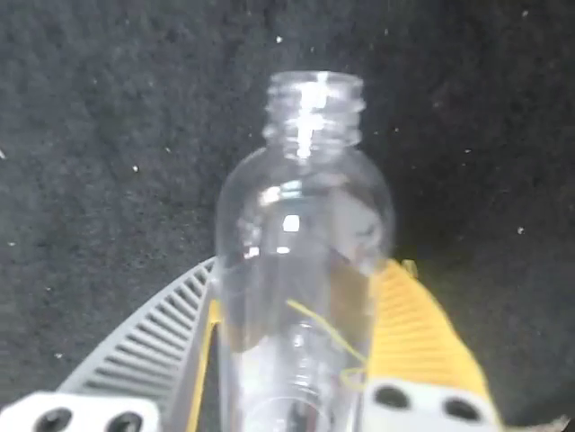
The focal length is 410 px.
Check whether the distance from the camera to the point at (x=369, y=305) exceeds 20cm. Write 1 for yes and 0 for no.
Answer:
0
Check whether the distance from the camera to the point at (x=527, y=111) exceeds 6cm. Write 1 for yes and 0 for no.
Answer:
1
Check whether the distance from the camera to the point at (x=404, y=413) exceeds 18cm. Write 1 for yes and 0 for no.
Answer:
0
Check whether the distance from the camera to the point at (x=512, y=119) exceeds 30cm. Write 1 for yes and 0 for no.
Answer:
0
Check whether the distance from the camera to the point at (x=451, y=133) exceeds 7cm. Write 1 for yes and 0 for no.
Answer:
1
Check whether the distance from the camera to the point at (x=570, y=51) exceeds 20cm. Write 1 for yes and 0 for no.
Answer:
0
